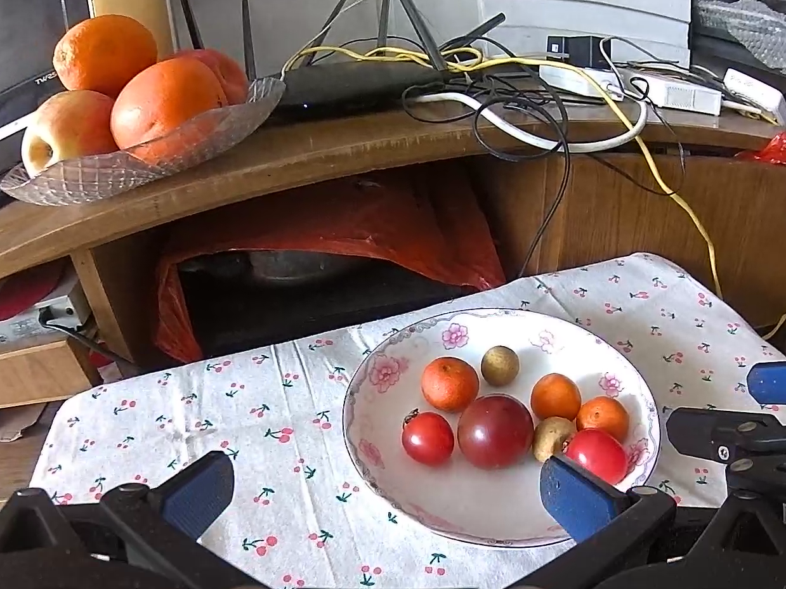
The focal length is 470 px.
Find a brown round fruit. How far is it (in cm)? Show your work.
Pixel: (501, 363)
Endpoints: (491, 384), (508, 348)
Apparent size = √((508 - 491)² + (384 - 348)²) = 40 px
True size ≈ 2.5 cm
Distance from the camera = focal length · true size / apparent size = 470 · 2.5 / 40 = 29.4 cm
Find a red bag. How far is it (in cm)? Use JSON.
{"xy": [416, 217], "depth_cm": 44.9}
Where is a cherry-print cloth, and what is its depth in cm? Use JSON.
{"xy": [300, 521], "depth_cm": 23.8}
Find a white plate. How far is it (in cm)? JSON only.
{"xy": [462, 501], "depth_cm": 23.5}
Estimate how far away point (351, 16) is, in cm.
51.9
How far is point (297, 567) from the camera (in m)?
0.215
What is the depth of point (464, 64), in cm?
44.9
